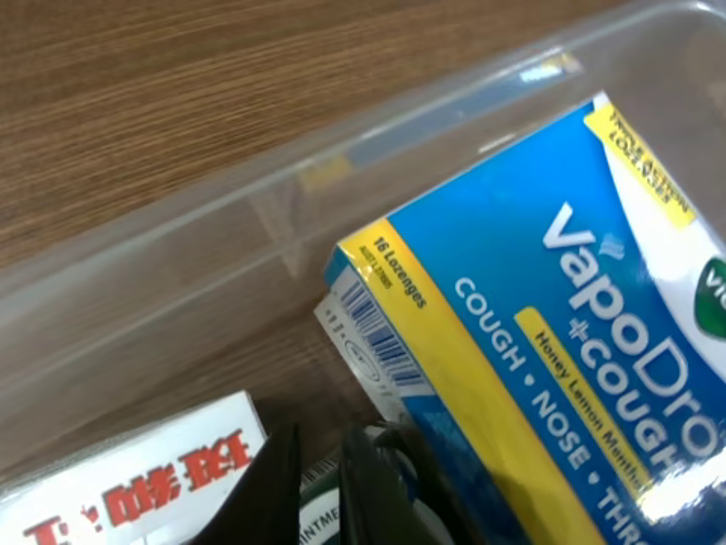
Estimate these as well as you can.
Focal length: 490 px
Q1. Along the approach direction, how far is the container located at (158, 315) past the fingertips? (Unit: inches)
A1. Something like 2.7 inches.

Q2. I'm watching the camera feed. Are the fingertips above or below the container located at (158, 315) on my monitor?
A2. The fingertips appear below the container located at (158, 315) in the photo.

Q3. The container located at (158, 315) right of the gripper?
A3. No

